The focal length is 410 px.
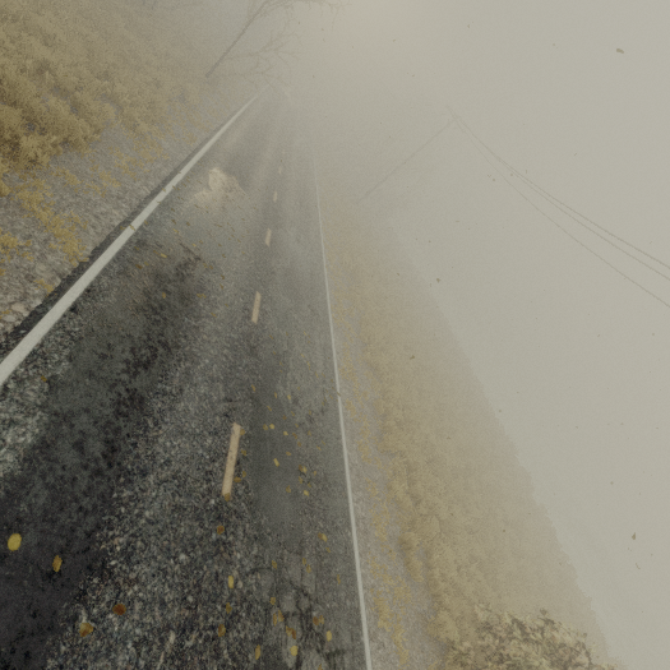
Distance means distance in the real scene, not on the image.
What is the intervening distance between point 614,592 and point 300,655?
34933 mm

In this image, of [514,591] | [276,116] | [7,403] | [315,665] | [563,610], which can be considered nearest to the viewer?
[7,403]

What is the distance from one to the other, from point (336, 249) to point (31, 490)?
805 inches

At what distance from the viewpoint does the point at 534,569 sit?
17852mm

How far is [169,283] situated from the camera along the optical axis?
8747mm

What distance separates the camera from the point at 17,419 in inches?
191

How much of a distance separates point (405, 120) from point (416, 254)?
77.9 feet

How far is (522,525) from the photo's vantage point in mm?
21060

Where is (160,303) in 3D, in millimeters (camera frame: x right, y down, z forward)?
(-3580, -672, 8145)

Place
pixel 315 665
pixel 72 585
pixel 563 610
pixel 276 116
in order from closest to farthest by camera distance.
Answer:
1. pixel 72 585
2. pixel 315 665
3. pixel 563 610
4. pixel 276 116

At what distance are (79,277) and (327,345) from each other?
27.3 feet

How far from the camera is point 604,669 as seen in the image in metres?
8.99

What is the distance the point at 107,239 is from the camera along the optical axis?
8194 millimetres

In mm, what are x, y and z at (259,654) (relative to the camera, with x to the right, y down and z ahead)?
(-1028, 4264, 5641)

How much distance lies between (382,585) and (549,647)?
369 centimetres

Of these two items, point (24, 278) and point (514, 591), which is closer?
point (24, 278)

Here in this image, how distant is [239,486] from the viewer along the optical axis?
702 centimetres

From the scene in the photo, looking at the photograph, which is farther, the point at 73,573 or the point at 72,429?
the point at 72,429

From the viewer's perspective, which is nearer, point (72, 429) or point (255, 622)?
point (72, 429)

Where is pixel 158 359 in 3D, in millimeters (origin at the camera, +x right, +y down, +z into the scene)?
(-3178, 416, 7219)

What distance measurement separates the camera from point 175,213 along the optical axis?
10.8 metres
